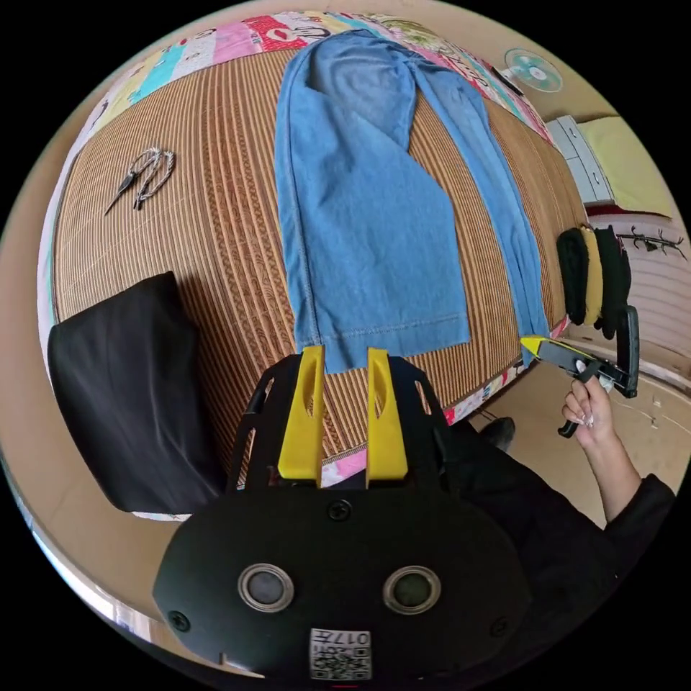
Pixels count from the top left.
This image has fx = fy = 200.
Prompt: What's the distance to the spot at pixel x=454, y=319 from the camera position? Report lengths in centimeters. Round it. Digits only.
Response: 29

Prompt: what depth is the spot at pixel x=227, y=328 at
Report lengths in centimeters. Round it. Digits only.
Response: 22

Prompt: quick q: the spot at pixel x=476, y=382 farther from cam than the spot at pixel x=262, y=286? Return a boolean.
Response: True

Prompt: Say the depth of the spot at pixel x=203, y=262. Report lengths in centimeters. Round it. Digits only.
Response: 19

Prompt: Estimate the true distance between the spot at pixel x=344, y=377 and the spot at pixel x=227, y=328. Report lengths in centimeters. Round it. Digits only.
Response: 16

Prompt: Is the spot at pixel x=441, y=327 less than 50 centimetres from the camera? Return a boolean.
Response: True

